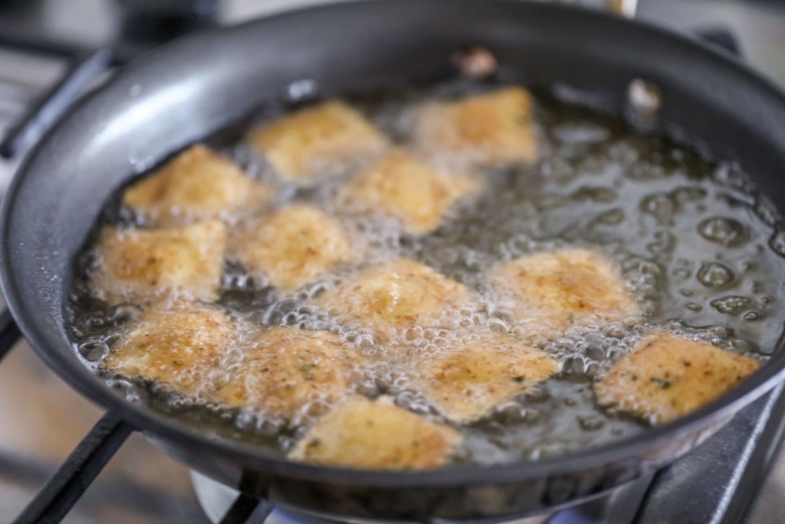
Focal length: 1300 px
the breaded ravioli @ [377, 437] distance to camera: 45.3 cm
